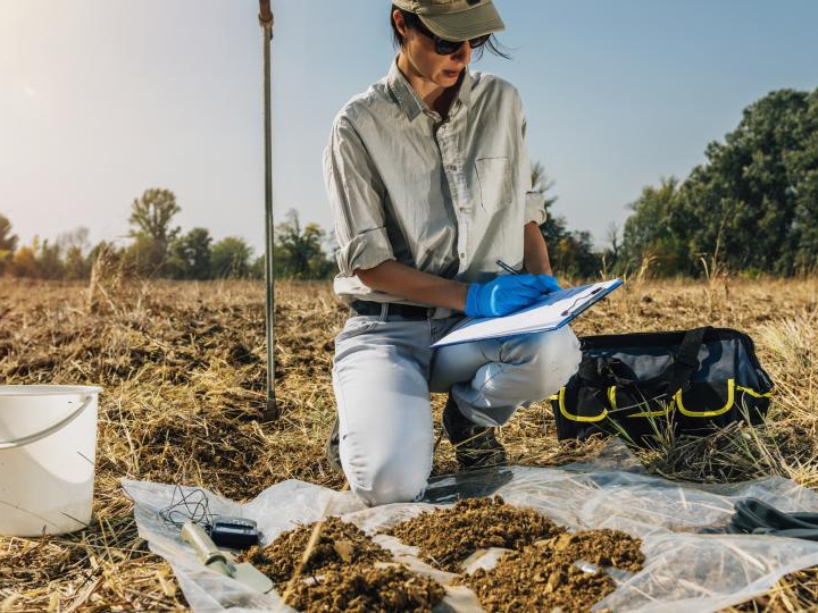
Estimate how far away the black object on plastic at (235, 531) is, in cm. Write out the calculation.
Endpoints: (209, 530), (261, 535)
True size ≈ 13.6 cm
Apparent size = sqrt((261 - 209)^2 + (535 - 530)^2) = 52 px
Focal length ≈ 760 px
Distance from the camera = focal length * true size / apparent size = 760 * 13.6 / 52 = 198.8 cm
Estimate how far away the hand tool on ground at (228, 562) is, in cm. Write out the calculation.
Endpoints: (181, 526), (269, 593)
True size ≈ 25.0 cm
Apparent size = sqrt((269 - 181)^2 + (593 - 526)^2) = 111 px
Distance from the camera = focal length * true size / apparent size = 760 * 25.0 / 111 = 171.2 cm
